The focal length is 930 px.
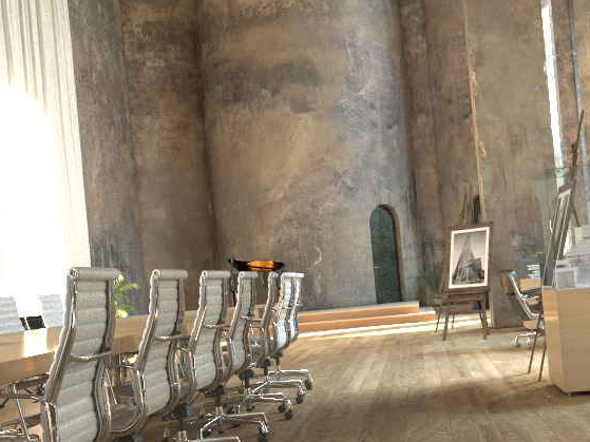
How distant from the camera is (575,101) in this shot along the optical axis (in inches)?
590

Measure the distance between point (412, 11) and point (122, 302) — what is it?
992cm

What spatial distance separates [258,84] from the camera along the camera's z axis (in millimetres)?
21451

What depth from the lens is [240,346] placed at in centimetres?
566

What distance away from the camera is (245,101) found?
21.6 meters

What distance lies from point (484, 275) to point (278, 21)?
1082 cm

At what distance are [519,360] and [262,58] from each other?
13748 millimetres

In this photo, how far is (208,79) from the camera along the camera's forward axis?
22683 millimetres

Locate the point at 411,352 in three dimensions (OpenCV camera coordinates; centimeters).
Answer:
(138, 157, 1096)

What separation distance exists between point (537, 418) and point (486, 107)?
367 inches

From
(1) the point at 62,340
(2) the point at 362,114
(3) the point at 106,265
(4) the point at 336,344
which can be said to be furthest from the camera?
(2) the point at 362,114

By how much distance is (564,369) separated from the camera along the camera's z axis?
6.24m

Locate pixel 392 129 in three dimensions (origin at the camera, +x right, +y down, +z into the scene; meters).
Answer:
(2.26, -2.12, 21.91)

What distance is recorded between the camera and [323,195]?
21.0m

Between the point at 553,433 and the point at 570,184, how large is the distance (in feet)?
179

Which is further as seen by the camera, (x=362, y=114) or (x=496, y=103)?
(x=362, y=114)

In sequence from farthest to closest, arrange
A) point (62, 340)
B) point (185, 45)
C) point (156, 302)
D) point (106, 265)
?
1. point (185, 45)
2. point (106, 265)
3. point (156, 302)
4. point (62, 340)

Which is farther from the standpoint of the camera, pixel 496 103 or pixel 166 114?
pixel 166 114

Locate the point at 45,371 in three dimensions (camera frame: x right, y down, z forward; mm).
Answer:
(-812, 492, 2977)

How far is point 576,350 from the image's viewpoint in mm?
6234

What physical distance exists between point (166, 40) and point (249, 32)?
2.28 meters

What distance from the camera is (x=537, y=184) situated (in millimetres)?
30735

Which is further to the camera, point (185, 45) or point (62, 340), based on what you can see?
point (185, 45)
